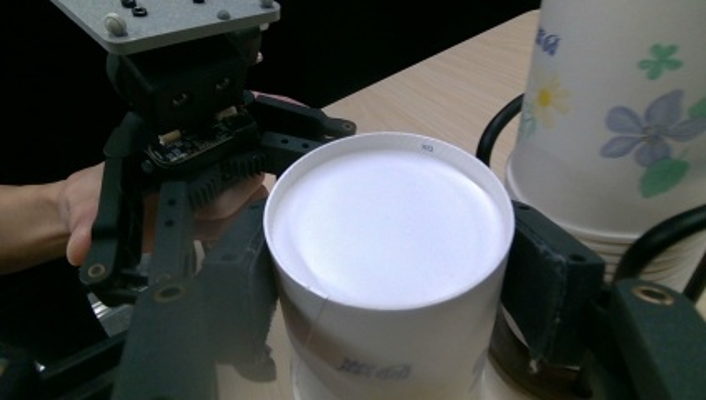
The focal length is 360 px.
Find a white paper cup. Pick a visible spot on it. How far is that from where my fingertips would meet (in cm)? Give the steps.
Where the fingertips would meet: pixel (380, 220), depth ≈ 11.2 cm
White paper cup: pixel (390, 220), depth ≈ 8.2 cm
Forward = object depth - fingertip depth = 8.2 - 11.2 = -3.0 cm
Right of the fingertips ≈ 0.0 cm
Down from the fingertips ≈ -0.2 cm
Total distance = √(forward² + right² + down²) = √((-3.0)² + 0.0² + (-0.2)²) = 3.0 cm
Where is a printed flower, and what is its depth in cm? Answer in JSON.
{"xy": [648, 132], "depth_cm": 9.9}
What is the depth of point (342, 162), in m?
0.094
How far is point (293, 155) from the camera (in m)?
0.170
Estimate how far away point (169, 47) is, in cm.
13.8
